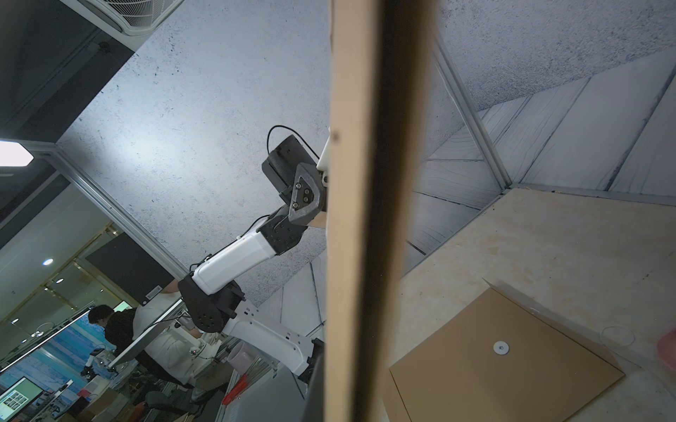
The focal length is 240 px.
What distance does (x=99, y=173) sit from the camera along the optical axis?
0.652m

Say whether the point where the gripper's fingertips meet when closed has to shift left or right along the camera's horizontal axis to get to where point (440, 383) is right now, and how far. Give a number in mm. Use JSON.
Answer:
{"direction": "right", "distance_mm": 204}

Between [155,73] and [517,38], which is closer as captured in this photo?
[517,38]

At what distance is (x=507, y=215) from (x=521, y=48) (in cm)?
37.5

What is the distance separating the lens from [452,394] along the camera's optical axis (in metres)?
0.424

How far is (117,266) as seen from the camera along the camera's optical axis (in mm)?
778

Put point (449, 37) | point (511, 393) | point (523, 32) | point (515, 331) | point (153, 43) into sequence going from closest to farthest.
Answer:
point (511, 393) < point (515, 331) < point (523, 32) < point (153, 43) < point (449, 37)

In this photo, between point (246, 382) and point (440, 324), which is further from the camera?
point (246, 382)

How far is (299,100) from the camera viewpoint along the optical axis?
67.0 centimetres

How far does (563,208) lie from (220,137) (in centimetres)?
89.1

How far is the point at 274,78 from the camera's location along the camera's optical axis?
650mm

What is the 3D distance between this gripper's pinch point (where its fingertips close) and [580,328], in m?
0.495

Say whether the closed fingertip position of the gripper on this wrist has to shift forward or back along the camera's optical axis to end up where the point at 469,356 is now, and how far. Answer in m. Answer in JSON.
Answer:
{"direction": "forward", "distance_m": 0.359}

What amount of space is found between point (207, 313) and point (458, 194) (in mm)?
802

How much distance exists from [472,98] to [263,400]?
1.089 metres

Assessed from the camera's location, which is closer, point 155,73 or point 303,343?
point 303,343

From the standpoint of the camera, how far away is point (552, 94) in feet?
1.758

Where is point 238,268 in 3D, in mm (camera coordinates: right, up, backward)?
(-182, -81, -452)

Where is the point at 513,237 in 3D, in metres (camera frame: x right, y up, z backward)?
(0.450, -0.032, -0.592)

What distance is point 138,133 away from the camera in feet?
2.095

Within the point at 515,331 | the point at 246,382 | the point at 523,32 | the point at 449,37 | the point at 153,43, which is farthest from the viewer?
the point at 246,382

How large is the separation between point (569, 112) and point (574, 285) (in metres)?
0.357

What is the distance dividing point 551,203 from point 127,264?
1266mm

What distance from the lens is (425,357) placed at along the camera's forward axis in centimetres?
50.8

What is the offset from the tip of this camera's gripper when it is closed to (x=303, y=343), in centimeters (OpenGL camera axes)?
(-6.8, -19.9, -43.7)

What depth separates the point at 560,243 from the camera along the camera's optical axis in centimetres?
50.0

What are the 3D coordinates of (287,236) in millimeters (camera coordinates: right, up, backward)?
(-80, -22, -413)
